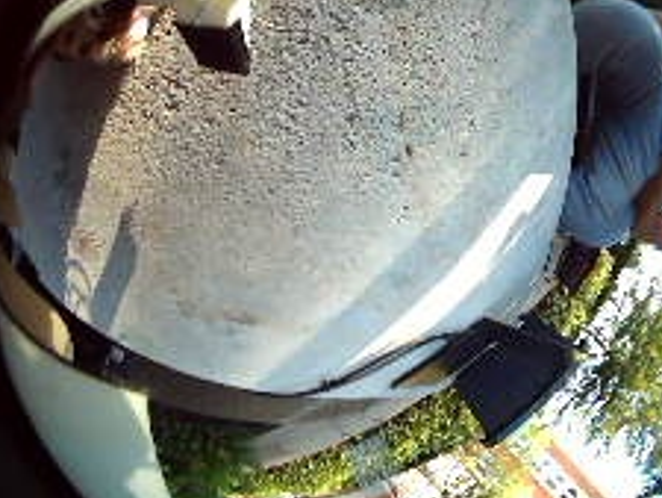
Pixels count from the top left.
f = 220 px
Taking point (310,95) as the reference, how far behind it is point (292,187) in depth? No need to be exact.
About 3 centimetres.
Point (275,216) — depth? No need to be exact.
Approximately 13 centimetres.
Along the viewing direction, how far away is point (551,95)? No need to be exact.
Roughly 12 centimetres from the viewpoint.
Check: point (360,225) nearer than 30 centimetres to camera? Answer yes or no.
Yes.
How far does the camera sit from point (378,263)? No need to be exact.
It's roughly 18 centimetres from the lens.
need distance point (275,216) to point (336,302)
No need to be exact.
roughly 10 centimetres
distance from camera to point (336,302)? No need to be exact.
About 19 centimetres from the camera.
